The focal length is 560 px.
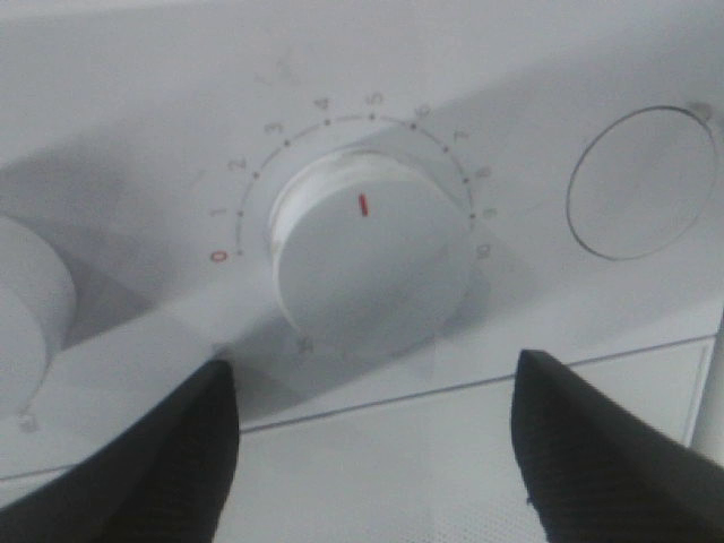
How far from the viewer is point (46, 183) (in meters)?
0.10

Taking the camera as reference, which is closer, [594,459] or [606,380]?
[594,459]

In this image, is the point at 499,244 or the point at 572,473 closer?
the point at 572,473

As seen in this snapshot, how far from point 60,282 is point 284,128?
4.7 centimetres

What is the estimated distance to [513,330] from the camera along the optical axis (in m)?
0.13

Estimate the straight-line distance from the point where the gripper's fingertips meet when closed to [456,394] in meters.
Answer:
0.03

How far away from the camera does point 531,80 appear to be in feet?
0.35

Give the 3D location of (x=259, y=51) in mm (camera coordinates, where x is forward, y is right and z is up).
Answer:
(94, -17, 33)

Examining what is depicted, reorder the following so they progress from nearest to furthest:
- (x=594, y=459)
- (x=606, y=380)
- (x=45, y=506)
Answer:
(x=45, y=506) < (x=594, y=459) < (x=606, y=380)

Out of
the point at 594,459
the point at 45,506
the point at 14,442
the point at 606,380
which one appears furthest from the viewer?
the point at 606,380

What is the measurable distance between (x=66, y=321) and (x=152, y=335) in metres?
0.01

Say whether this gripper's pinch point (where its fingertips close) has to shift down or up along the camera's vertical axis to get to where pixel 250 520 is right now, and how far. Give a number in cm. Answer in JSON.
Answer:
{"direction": "down", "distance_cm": 3.4}

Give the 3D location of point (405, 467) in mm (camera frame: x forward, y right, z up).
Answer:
(142, 11, -54)

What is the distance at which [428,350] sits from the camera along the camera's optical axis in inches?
4.93

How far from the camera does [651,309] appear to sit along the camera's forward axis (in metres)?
0.14

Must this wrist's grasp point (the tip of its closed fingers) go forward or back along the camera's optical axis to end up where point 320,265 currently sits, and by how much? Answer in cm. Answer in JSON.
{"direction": "back", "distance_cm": 2.4}

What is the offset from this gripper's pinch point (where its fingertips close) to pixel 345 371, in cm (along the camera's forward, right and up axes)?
(0.2, -0.4, 0.5)

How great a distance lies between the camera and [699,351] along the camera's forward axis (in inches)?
5.72

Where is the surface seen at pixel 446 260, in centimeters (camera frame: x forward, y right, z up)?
(10.1, 1.5, -0.2)

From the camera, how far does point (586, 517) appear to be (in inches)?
3.45

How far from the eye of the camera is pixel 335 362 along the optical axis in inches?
4.78

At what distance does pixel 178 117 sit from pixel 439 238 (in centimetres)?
4.9

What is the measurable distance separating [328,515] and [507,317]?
6.8 cm

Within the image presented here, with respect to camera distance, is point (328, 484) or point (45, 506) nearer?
point (45, 506)

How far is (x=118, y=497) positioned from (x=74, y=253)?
50 mm

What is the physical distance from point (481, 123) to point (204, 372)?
70mm

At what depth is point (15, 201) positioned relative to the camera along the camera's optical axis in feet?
0.31
